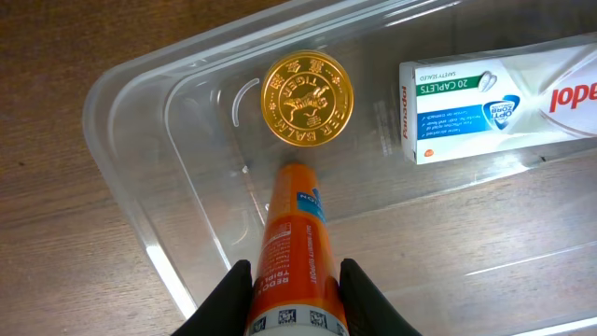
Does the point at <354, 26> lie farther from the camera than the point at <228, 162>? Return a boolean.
False

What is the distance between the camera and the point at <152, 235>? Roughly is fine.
21 cm

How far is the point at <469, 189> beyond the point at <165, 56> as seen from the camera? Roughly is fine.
3 cm

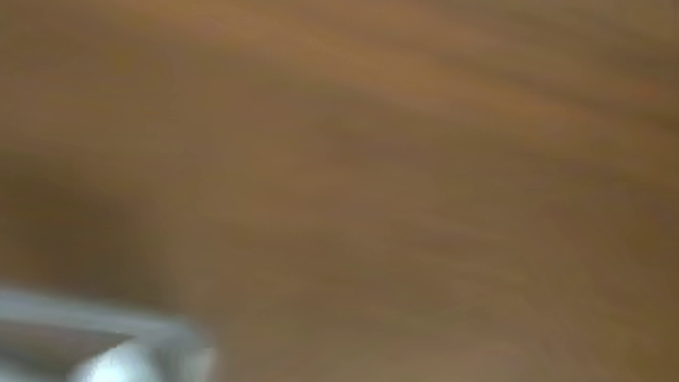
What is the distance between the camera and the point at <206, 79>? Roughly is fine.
43 cm

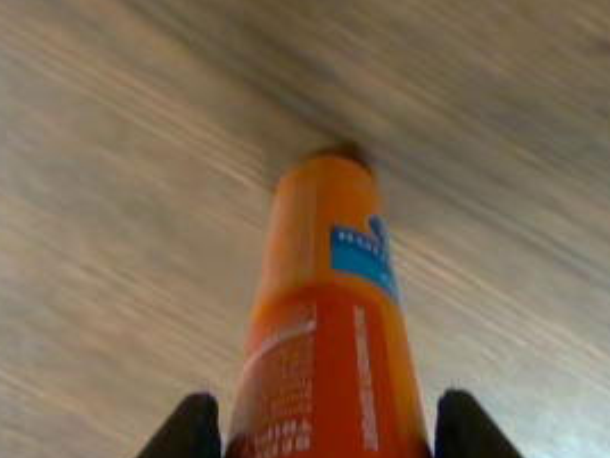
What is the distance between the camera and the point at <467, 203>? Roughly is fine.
19 cm

